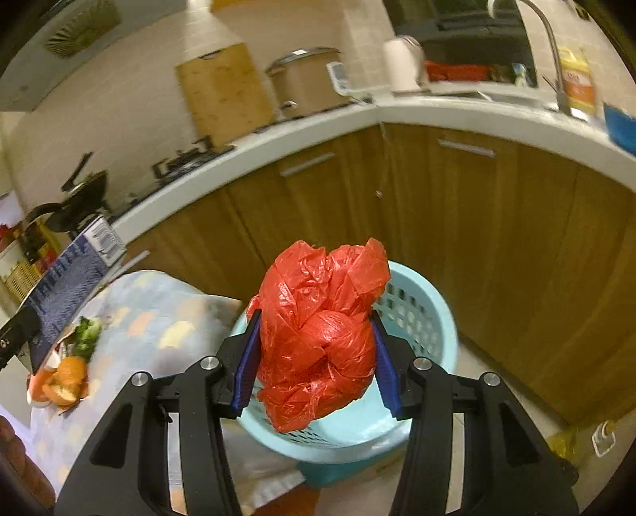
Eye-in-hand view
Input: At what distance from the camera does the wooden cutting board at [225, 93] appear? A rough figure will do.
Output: about 0.79 m
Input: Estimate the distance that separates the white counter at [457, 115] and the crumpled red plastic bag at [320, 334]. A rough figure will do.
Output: about 0.50 m
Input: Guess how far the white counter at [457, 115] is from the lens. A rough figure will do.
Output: about 0.37 m
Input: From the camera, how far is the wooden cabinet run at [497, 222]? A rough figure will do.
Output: about 0.43 m
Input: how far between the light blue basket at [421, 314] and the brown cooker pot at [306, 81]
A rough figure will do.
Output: about 0.73 m
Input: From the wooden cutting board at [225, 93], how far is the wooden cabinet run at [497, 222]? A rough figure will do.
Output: about 1.04 m
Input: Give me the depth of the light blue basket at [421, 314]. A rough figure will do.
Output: about 0.29 m
